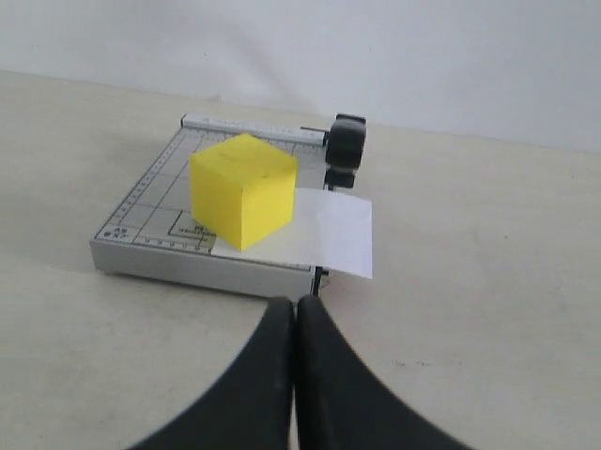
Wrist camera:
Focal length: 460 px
**Question:** Can you tell how far the point at (177, 339) is from the camera?
[a] 21.4 in [b] 13.4 in
**Answer:** [b]

**Question:** Compute the norm of the vector from the point at (211, 372) to the point at (467, 238).
[a] 11.0 in [b] 19.0 in
**Answer:** [a]

**Question:** Find the distance between the point at (252, 209) and the camera.
[a] 13.8 in [b] 9.2 in [c] 6.2 in
**Answer:** [a]

**Question:** Please identify which of the point at (211, 372) and the point at (372, 397) is nearest the camera.
[a] the point at (372, 397) [b] the point at (211, 372)
**Answer:** [a]

**Question:** How far are the point at (252, 209) and the point at (420, 380) from each other?
[a] 19.5 in [b] 3.9 in [c] 11.5 in [d] 6.7 in
**Answer:** [d]

**Question:** Depth-wise, which is further back, the point at (420, 380) or the point at (467, 238)?
[a] the point at (467, 238) [b] the point at (420, 380)
**Answer:** [a]

**Question:** What's the distance from my viewpoint to the point at (84, 361)?
[a] 12.6 in [b] 6.7 in
**Answer:** [a]

**Question:** Judging from the image, how far is the point at (84, 361) from the point at (372, 397)?
[a] 11.9 in [b] 24.0 in
**Answer:** [a]

